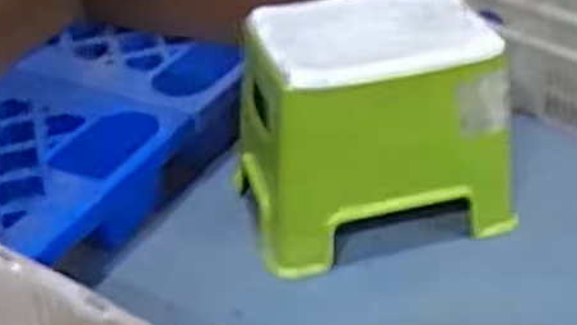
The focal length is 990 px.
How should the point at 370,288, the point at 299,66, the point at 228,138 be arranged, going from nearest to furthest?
the point at 299,66 < the point at 370,288 < the point at 228,138

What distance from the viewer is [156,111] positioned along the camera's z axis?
1.360 metres

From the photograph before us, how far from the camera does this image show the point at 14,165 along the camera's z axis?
1.313 m

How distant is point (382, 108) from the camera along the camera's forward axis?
1.200m

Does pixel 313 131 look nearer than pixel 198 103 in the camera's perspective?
Yes

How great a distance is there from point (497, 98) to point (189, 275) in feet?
1.534

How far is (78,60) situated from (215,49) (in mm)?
205

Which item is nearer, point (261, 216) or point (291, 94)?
point (291, 94)

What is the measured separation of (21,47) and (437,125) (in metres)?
0.542

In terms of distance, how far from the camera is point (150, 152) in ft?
4.529

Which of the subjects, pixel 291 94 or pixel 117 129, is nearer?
pixel 291 94

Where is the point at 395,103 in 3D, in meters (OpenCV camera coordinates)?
(0.129, -0.071, 1.197)

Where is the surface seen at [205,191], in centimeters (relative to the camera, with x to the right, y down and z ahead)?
(-12.1, 4.3, 144.0)

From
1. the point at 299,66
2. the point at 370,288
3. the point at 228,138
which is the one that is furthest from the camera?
the point at 228,138

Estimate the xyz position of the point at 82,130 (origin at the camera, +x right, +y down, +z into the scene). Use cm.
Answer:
(-29.5, -4.5, 141.3)

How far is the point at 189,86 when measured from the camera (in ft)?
4.832

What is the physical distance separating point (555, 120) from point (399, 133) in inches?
15.31

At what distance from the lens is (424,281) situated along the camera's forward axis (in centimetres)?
131.0

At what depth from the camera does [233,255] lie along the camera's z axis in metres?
1.352

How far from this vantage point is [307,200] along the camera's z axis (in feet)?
4.160

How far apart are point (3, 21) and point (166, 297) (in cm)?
41.7

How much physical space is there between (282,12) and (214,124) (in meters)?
0.249

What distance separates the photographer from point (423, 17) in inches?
48.13
